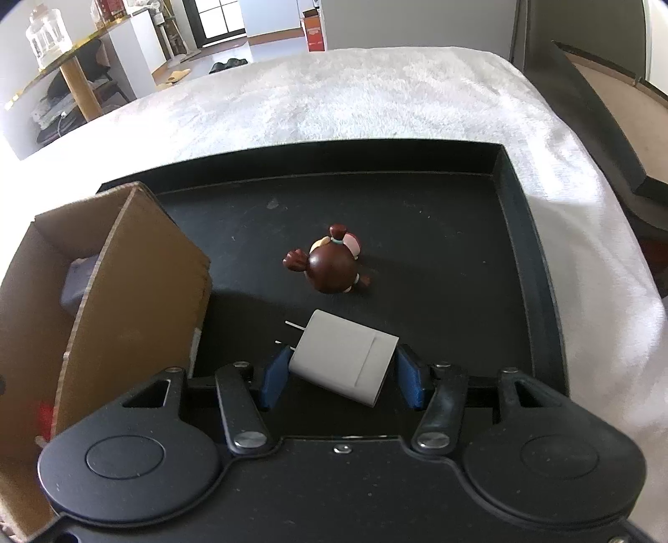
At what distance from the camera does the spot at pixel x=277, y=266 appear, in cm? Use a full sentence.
The distance between the lens and the spot at pixel x=277, y=266 is 20.2cm.

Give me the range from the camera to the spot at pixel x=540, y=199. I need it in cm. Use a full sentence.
From where the picture was taken, the spot at pixel x=540, y=199 is about 21.8cm away.

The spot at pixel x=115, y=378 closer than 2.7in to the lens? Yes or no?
No.

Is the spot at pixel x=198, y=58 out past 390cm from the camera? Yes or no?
No.

